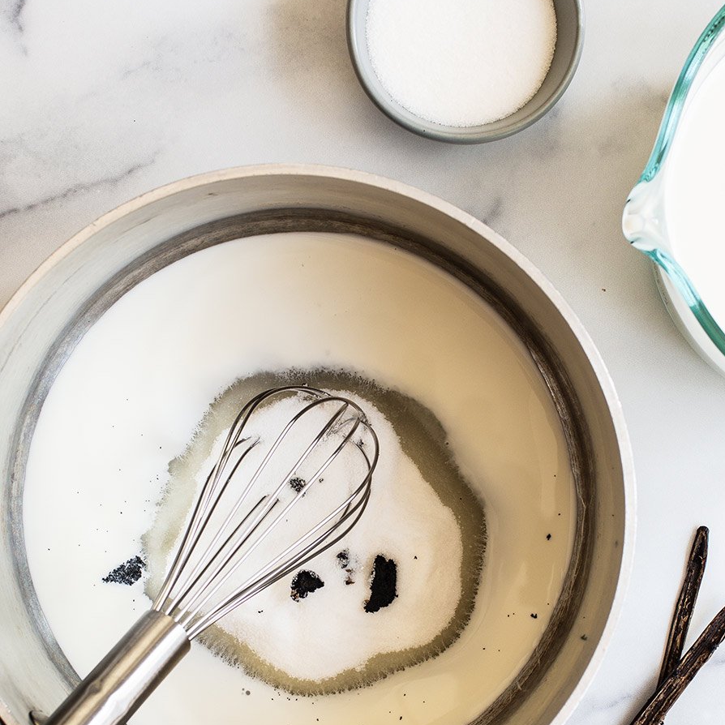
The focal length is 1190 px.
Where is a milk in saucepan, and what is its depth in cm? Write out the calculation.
Location: (383, 359)
Edge pixels: (126, 296), (490, 700)
Apparent span = √((490 − 126)² + (700 − 296)²) = 544 px
Actual span ≈ 17.2 cm
Depth = focal length × actual span / apparent span = 1190 × 17.2 / 544 = 37.6 cm
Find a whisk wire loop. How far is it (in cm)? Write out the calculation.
Location: (264, 514)
Edge pixels: (172, 616), (357, 405)
Apparent span = √((357 − 172)² + (616 − 405)²) = 281 px
Actual span ≈ 9.0 cm
Depth = focal length × actual span / apparent span = 1190 × 9.0 / 281 = 38.1 cm
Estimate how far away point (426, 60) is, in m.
0.376
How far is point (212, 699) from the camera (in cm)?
37.5
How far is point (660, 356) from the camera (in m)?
0.390
